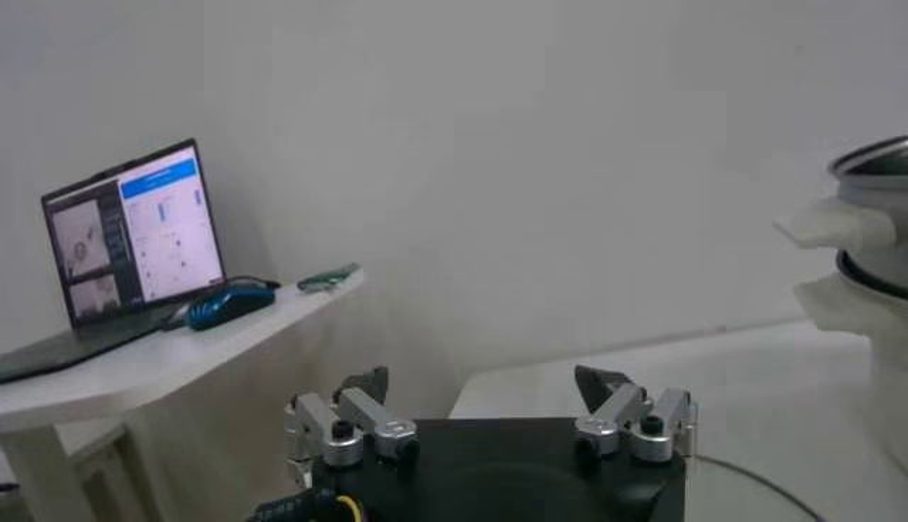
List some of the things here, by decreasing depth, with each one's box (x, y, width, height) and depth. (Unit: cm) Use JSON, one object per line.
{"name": "black laptop", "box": [0, 139, 224, 244], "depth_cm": 76.5}
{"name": "blue computer mouse", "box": [186, 284, 89, 47], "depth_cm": 50.8}
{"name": "white cooking pot", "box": [775, 136, 133, 334], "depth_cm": 28.2}

